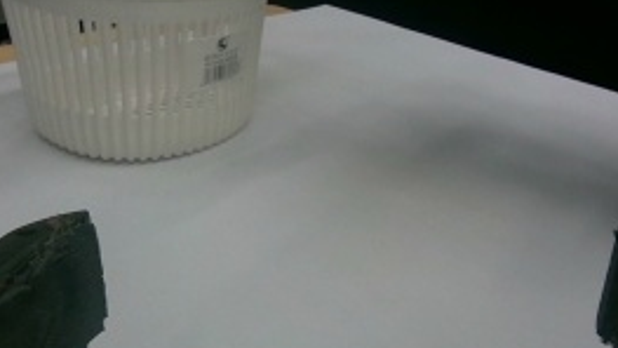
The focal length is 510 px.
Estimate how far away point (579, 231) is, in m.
0.31
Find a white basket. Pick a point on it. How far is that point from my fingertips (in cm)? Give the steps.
Where the fingertips would meet: at (344, 248), depth ≈ 11.4 cm
White basket: at (137, 34), depth ≈ 25.6 cm
Ahead = object depth − fingertip depth = 25.6 − 11.4 = 14.2 cm
Right of the fingertips ≈ -9.2 cm
Down from the fingertips ≈ -9.8 cm
Distance = √(ahead² + right² + down²) = √(14.2² + (-9.2)² + (-9.8)²) = 19.6 cm
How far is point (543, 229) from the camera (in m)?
0.30
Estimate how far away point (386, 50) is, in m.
0.56
